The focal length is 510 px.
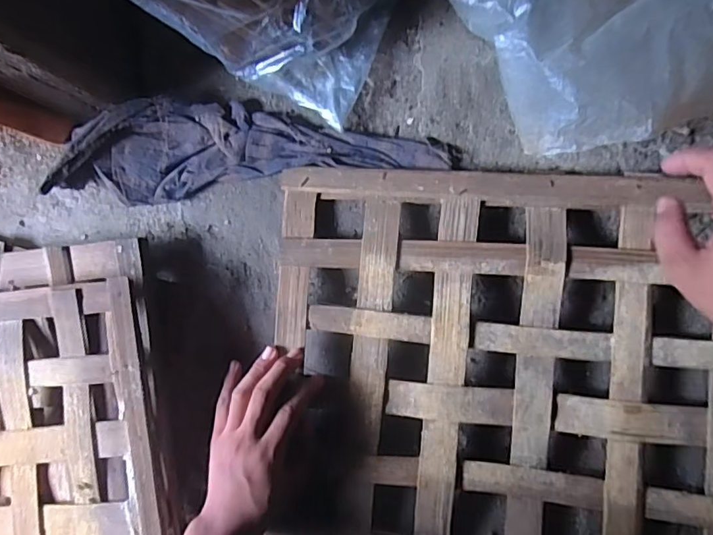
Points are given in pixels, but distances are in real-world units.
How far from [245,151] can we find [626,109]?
11.79 inches

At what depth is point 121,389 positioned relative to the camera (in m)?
0.45

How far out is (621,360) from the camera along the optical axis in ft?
1.43

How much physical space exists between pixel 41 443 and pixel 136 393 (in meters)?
0.11

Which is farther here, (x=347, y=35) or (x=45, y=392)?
(x=45, y=392)

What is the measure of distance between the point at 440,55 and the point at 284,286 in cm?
24.0

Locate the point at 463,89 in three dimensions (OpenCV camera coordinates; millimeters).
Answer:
(89, -151, 446)

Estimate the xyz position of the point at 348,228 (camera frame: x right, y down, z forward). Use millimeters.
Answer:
(-8, -36, 473)

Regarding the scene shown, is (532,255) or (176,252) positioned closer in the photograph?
(532,255)

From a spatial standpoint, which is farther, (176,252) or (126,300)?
(176,252)

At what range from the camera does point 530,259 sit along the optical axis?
17.19 inches

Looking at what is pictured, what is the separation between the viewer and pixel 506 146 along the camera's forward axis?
452 mm

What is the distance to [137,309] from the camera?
18.00 inches

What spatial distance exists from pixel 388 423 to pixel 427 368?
0.06 m

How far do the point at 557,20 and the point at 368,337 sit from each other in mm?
284

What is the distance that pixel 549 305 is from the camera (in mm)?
441

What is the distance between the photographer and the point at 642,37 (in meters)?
0.37

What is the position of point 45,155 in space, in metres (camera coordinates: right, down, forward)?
(-0.322, -0.115, 0.504)

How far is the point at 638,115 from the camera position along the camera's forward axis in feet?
1.22

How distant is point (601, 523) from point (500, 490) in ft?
0.28

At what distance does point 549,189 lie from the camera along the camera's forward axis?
1.427ft
